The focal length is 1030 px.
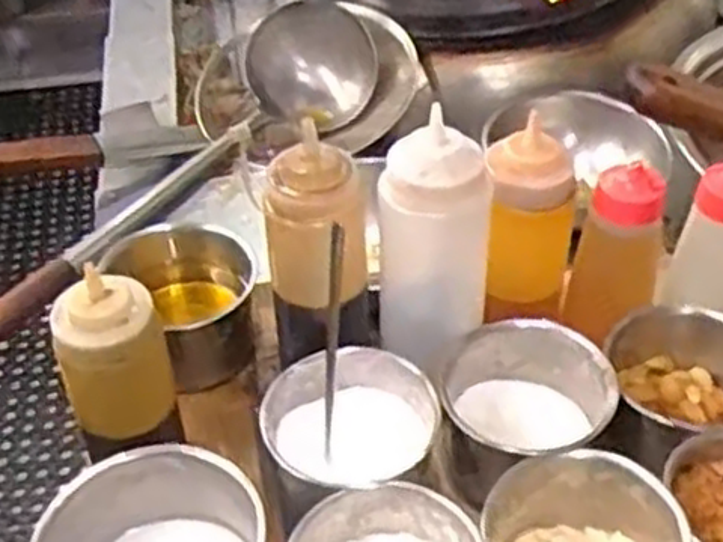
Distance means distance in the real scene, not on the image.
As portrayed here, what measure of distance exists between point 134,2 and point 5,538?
2.899ft

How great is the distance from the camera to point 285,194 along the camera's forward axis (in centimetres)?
68.4

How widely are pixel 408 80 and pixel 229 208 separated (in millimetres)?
238

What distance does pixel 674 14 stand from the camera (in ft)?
3.741

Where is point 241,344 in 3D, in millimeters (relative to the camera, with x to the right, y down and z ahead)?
(-92, 56, 795)

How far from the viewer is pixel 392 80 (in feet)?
3.563

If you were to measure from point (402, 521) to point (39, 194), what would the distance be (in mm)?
1361

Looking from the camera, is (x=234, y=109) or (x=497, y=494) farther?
(x=234, y=109)

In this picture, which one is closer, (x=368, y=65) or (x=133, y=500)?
(x=133, y=500)

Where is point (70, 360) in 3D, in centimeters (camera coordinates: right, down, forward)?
(-18.5, 5.7, 65.7)

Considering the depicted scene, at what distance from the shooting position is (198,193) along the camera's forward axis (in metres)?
1.001

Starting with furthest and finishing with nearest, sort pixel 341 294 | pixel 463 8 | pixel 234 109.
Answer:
pixel 234 109
pixel 463 8
pixel 341 294

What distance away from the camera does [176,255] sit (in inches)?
33.57

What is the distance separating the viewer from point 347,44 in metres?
1.115

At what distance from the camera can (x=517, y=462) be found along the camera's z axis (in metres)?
0.660

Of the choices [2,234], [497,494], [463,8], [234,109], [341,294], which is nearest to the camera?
[497,494]

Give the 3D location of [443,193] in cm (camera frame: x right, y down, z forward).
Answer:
(5.3, -5.0, 66.8)

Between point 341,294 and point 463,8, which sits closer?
point 341,294

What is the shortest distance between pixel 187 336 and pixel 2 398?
3.498 ft

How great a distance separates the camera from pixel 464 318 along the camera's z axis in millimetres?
771

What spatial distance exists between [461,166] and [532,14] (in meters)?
0.466

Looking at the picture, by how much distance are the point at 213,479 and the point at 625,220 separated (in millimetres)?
336

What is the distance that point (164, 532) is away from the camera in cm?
69.6
